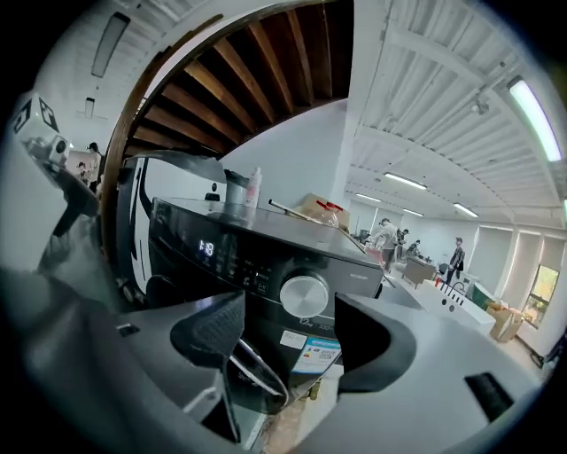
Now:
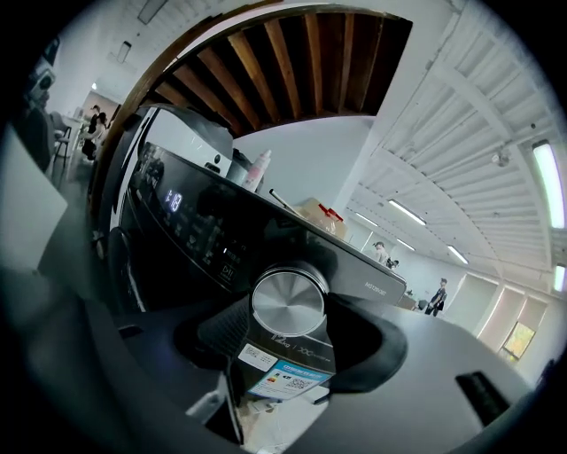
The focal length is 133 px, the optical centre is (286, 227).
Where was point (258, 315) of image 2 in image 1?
[287, 309]
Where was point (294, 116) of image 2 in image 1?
[271, 121]
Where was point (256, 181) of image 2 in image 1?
[255, 198]
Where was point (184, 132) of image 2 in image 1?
[178, 173]
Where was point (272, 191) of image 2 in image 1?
[271, 201]
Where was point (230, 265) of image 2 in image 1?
[263, 282]
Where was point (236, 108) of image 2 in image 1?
[214, 130]
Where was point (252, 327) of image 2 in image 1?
[284, 317]
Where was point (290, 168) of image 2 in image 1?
[280, 171]
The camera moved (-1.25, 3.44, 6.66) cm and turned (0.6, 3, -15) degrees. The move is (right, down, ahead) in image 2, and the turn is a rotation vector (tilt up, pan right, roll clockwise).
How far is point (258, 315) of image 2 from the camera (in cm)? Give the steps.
Match in image 1: (287, 309)
Lens distortion: too large to triangulate
Depth by eye ≈ 11.1 cm
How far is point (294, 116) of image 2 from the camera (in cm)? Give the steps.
Match in image 1: (271, 121)
Lens distortion: too large to triangulate
Depth by eye ≈ 139.6 cm
